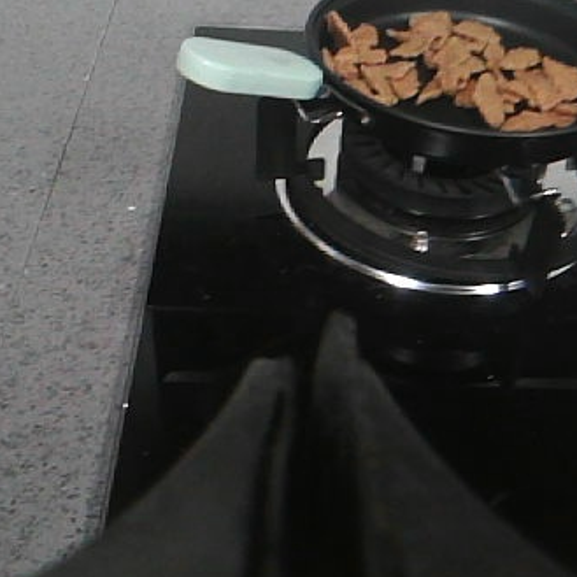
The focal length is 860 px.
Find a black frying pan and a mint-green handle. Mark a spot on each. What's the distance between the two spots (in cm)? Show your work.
Black frying pan: pixel (532, 16), depth ≈ 47.4 cm
Mint-green handle: pixel (220, 65), depth ≈ 32.7 cm
Difference in the image plane ≈ 16.4 cm
Depth difference = 47.4 - 32.7 = 14.7 cm
Total distance = sqrt(difference in the image plane^2 + depth difference^2) = sqrt(16.4^2 + 14.7^2) = 22.0 cm
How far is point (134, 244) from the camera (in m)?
0.43
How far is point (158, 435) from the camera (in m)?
0.34
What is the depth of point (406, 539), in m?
0.07
